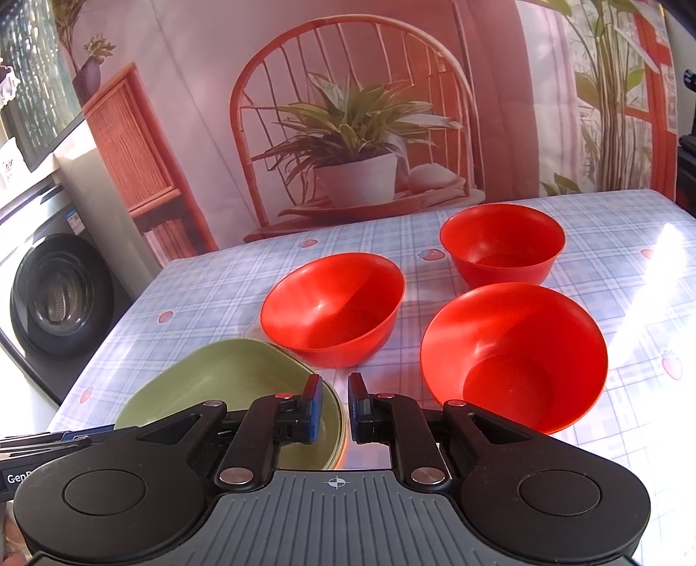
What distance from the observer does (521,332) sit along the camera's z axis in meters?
0.203

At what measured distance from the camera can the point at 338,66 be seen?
0.399 meters

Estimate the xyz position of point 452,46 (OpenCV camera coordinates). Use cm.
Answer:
(17.8, -38.7, 34.9)

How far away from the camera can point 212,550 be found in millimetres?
36

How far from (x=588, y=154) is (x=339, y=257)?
0.524m

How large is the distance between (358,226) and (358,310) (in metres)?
0.199

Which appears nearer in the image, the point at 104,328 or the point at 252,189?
the point at 252,189

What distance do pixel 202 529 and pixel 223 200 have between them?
2.027 ft

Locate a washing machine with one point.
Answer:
(51, 292)

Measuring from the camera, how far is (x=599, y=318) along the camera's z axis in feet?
0.670

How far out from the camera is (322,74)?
40.9 cm

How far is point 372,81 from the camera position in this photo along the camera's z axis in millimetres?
408

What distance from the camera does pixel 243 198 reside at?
57.6cm

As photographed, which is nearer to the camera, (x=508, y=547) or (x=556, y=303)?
(x=508, y=547)

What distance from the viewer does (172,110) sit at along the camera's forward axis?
1.503ft

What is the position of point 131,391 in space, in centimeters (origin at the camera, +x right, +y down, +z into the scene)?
(-22.5, 9.7, 30.2)

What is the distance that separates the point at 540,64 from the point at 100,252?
1595 millimetres

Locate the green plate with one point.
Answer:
(225,392)

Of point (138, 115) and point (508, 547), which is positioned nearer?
point (508, 547)
